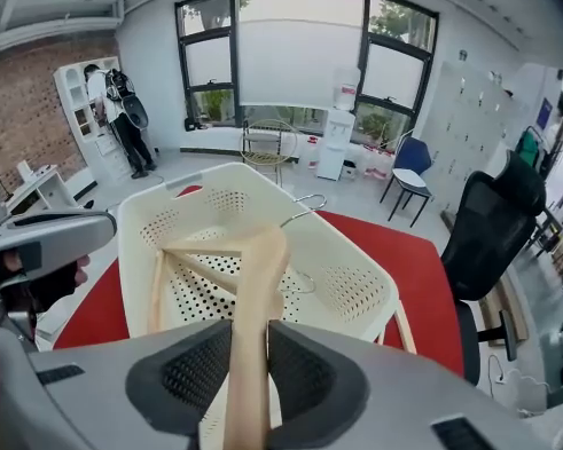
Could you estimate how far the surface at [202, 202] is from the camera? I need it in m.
0.345 metres
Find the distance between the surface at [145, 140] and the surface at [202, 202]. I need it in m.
3.147 metres
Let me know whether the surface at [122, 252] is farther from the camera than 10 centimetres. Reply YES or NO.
YES
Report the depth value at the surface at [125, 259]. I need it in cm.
15.4 centimetres
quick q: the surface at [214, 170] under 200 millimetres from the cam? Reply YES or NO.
NO
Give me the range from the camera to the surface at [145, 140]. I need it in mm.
2226 millimetres
